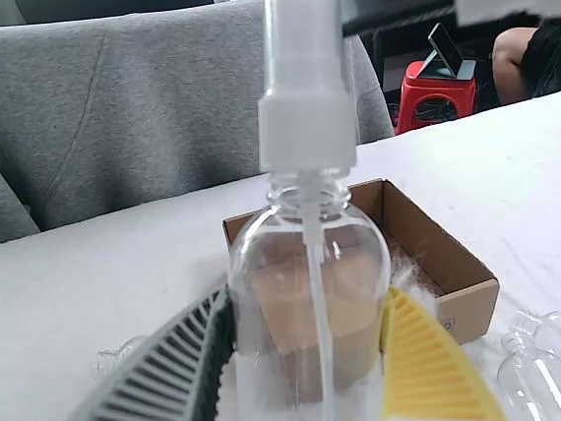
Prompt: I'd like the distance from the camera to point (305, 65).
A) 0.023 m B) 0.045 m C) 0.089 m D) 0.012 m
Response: C

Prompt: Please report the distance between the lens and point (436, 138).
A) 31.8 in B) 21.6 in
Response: B

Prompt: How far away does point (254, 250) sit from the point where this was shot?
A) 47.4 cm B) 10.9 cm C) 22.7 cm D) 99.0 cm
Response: B

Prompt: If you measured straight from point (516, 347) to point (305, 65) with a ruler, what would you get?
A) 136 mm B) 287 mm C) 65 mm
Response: B

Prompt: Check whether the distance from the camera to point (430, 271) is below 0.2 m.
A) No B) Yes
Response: A

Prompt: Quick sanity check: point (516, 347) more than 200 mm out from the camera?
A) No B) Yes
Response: B

